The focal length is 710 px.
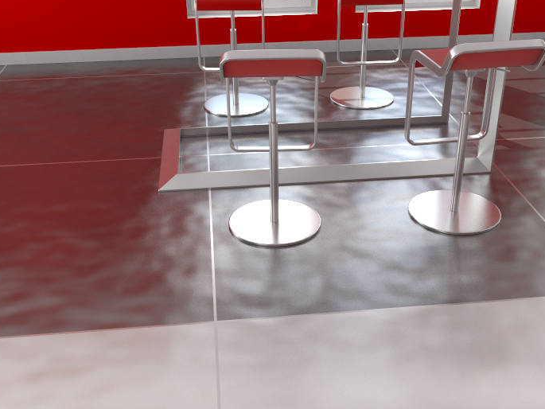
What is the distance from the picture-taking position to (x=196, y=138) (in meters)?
4.08

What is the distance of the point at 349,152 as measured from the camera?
3.87m

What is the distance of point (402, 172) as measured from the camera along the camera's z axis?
3593mm

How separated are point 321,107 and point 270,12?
4.62 ft

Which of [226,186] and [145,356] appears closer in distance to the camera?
[145,356]

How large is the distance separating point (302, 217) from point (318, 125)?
1.09 m

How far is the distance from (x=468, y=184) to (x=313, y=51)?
1314 millimetres

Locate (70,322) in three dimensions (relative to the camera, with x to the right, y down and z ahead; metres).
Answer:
(-0.73, 0.43, 2.57)

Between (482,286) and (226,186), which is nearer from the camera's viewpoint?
(482,286)

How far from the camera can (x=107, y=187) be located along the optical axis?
3.54 metres

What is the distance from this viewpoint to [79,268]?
2.89 m

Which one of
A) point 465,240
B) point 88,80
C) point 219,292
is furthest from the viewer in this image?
point 88,80

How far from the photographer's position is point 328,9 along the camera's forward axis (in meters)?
5.47

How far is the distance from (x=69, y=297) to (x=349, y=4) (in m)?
2.45

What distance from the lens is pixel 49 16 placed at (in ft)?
17.4

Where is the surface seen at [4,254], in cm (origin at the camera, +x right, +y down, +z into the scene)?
(-113, 21, 300)

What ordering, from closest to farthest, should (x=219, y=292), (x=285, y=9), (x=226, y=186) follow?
1. (x=219, y=292)
2. (x=226, y=186)
3. (x=285, y=9)

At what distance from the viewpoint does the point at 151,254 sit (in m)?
2.97

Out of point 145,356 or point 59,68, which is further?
point 59,68

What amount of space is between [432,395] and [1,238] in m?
1.97

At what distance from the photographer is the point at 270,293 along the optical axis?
8.90ft

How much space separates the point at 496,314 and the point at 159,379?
123 cm

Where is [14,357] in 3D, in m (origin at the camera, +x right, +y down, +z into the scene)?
(-0.87, 0.52, 2.40)
